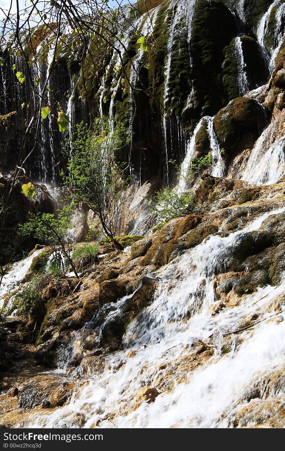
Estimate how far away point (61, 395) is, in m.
4.879
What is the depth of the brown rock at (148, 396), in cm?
408.6
